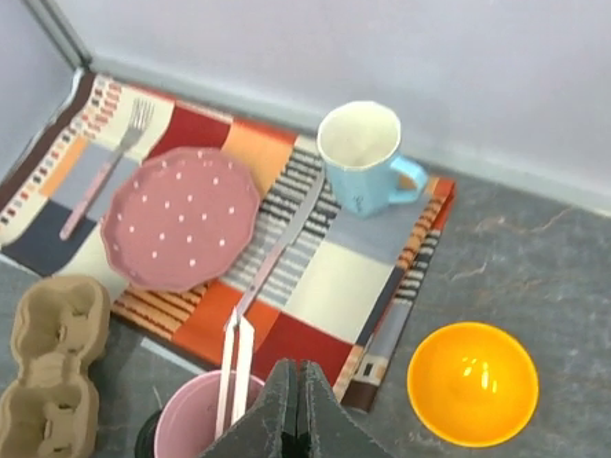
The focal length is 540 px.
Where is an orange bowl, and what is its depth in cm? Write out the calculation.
Position in the image: (471, 377)
Endpoints: (408, 384), (538, 384)
Size in the image = 538 - 408 = 130 px
Real size ≈ 11.2 cm
Distance = focal length * real size / size in the image = 540 * 11.2 / 130 = 46.5 cm
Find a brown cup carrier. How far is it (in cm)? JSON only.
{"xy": [47, 411], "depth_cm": 57.6}
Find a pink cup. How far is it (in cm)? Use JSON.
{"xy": [187, 422], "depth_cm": 43.6}
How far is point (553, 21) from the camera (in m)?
0.448
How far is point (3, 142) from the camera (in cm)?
78.3
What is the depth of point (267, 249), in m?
0.622
